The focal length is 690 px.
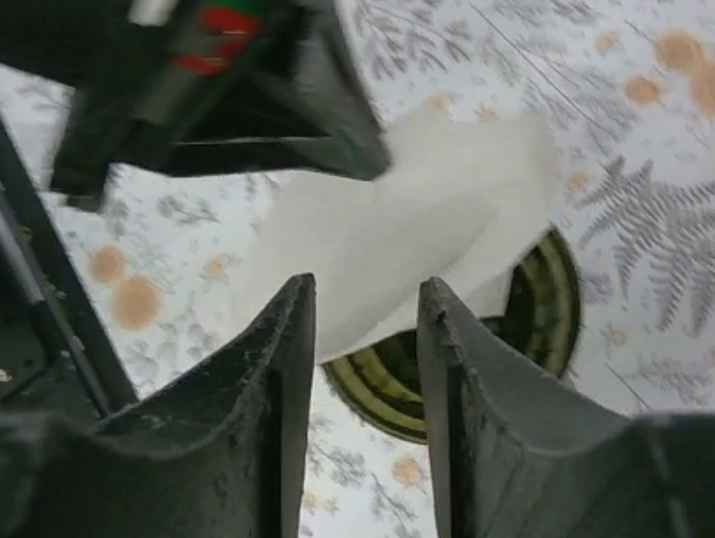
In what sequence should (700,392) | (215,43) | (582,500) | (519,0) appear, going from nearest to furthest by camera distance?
1. (582,500)
2. (215,43)
3. (700,392)
4. (519,0)

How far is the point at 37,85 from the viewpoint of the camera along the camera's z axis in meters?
0.581

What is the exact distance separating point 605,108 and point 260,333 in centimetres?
42.6

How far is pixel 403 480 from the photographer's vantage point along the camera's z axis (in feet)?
1.511

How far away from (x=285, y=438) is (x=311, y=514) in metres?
0.396

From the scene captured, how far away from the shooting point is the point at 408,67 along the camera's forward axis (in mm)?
510

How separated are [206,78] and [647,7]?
1.460ft

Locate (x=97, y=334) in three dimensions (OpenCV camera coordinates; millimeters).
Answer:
(-197, 49, 530)

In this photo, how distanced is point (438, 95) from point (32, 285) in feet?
1.138

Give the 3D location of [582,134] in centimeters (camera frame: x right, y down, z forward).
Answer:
(15.8, -9.4, 47.2)

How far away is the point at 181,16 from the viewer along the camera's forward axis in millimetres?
119

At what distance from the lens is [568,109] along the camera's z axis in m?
0.478

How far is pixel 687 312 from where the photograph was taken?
0.439 metres

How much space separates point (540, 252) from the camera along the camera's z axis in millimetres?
269

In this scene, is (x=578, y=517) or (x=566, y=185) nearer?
(x=578, y=517)

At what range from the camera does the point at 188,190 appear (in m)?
0.531

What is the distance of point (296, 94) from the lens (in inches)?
6.88

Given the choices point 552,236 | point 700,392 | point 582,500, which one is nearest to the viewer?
point 582,500

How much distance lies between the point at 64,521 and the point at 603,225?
0.461 metres

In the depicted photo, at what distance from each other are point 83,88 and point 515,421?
0.114 m

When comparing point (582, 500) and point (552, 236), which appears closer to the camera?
point (582, 500)

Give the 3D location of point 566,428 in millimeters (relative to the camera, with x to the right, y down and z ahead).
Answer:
(22, 17, 73)

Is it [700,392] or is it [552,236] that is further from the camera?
[700,392]
